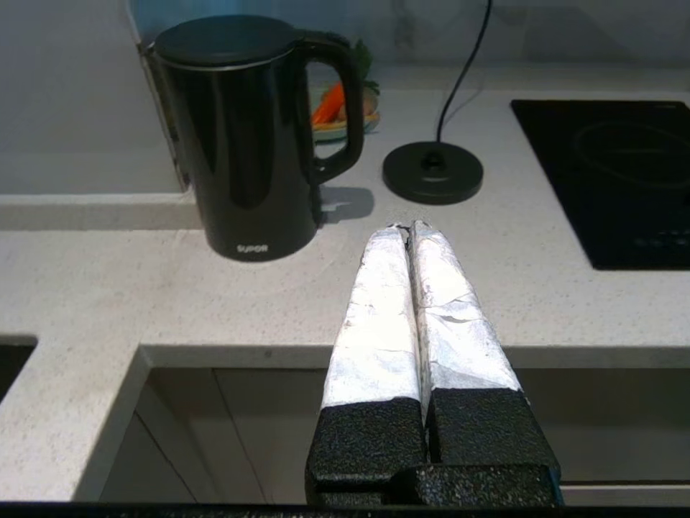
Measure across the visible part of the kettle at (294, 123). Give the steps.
Actual size ≈ 19.1 cm
Edges: (179, 152), (362, 107)
Size in pixels = √((362 − 179)² + (152 − 107)²) = 188 px
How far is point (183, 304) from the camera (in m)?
0.486
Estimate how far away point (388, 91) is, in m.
0.840
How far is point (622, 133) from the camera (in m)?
0.736
